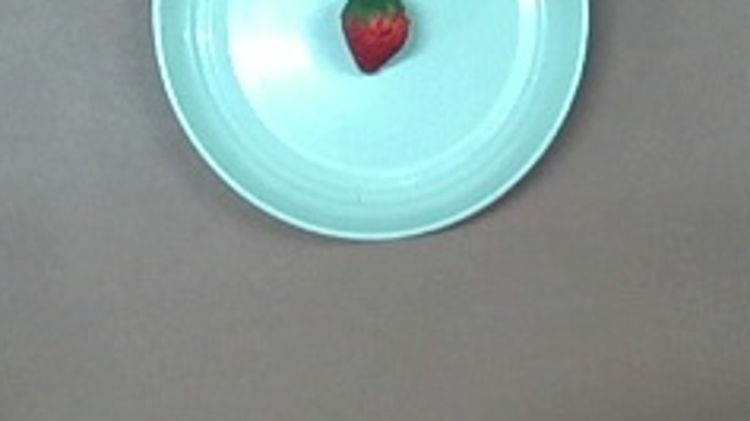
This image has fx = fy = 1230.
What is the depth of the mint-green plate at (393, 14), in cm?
56.4
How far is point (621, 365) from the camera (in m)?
0.617
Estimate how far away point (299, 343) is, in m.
0.613
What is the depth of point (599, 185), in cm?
59.9
